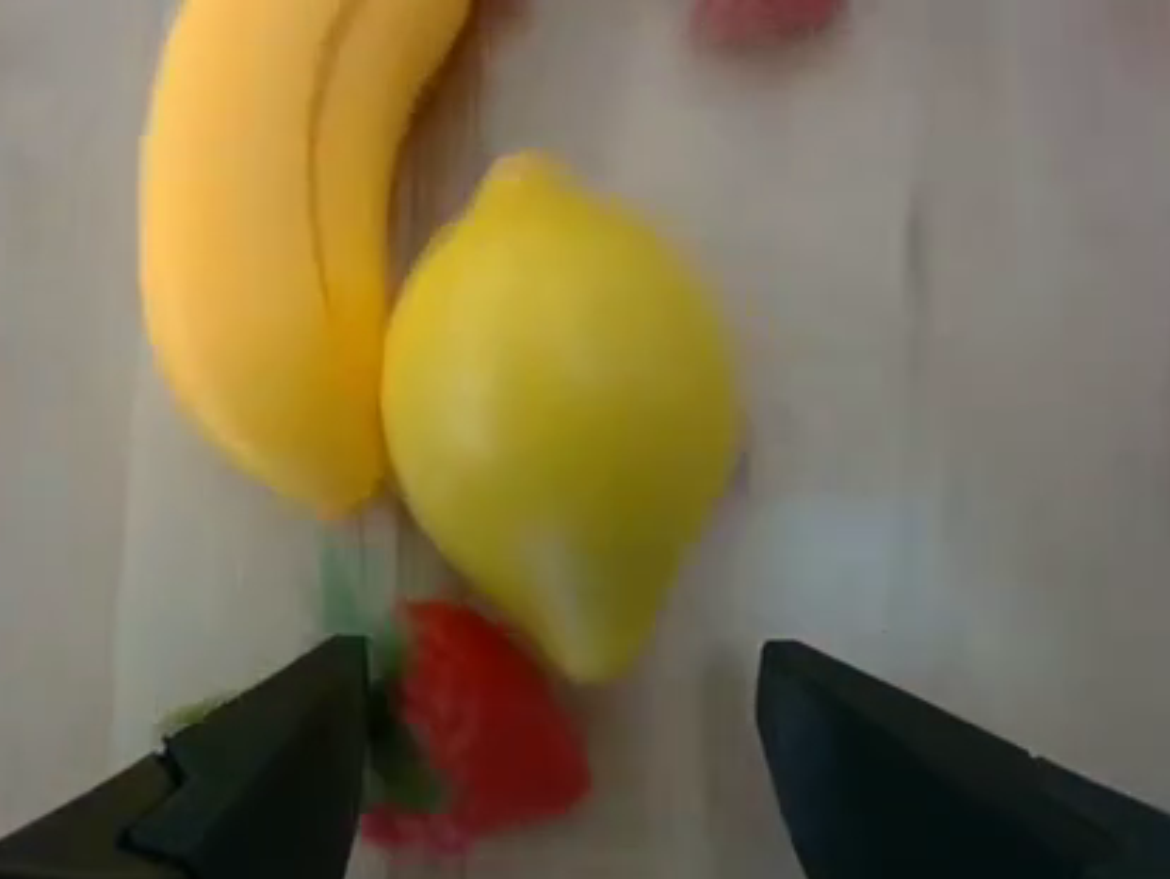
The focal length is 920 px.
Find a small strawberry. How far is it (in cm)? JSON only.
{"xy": [476, 750], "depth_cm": 11.1}
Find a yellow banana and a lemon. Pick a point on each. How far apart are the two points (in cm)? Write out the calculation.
Yellow banana: at (264, 255), depth ≈ 11.6 cm
Lemon: at (558, 397), depth ≈ 10.2 cm
Offset in the image plane ≈ 4.1 cm
Depth offset = 11.6 − 10.2 = 1.4 cm
Distance = √(offset in the image plane² + depth offset²) = √(4.1² + 1.4²) = 4.3 cm
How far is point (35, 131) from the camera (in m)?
0.15
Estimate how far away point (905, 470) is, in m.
0.13
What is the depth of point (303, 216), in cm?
11.6
